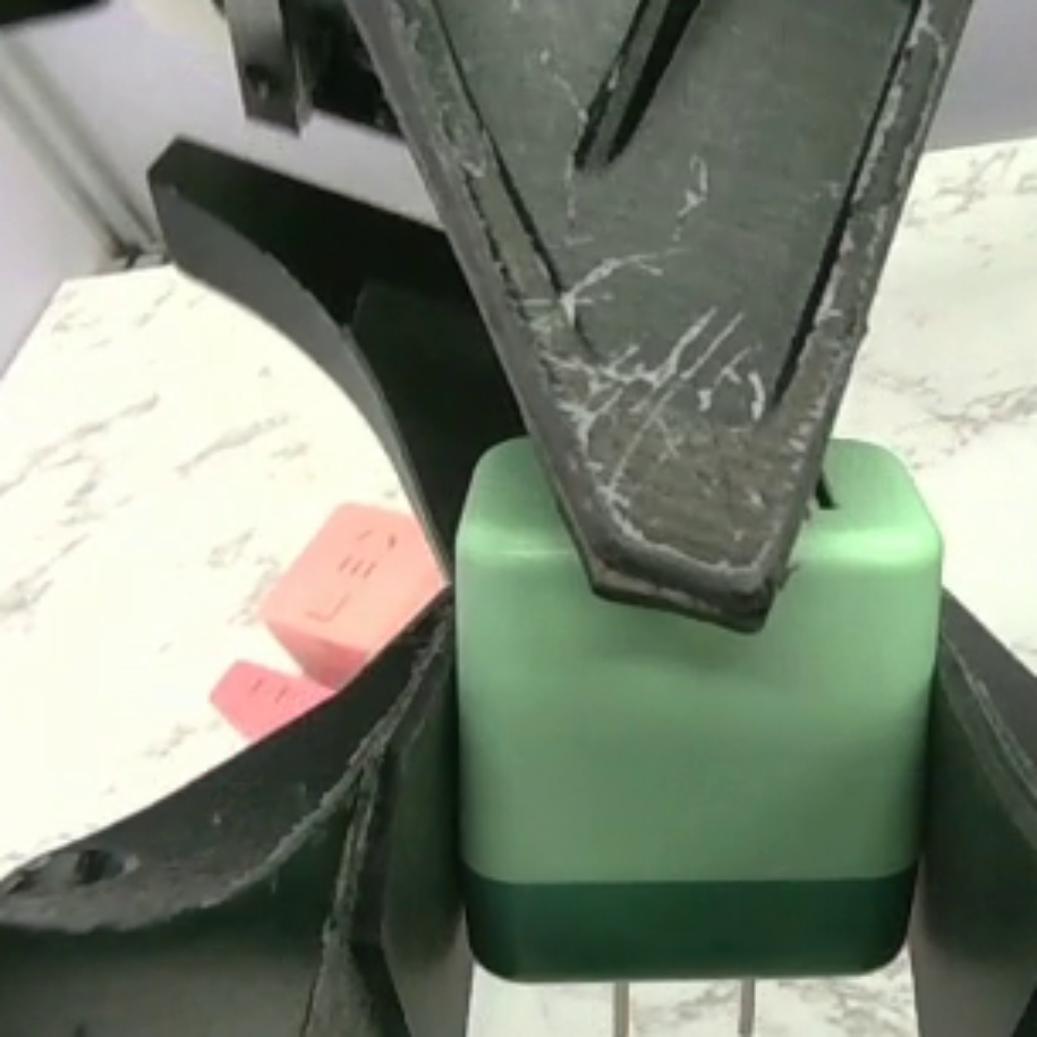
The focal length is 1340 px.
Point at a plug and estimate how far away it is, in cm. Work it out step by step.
Pixel: (691, 702)
Edge pixels: (457, 712), (929, 712)
Size in the image = 929 − 457 = 472 px
Actual size ≈ 3.9 cm
Depth = focal length × actual size ÷ size in the image = 1340 × 3.9 ÷ 472 = 11.1 cm
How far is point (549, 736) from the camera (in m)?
0.11
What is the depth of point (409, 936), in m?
0.09
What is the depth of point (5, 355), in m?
0.82
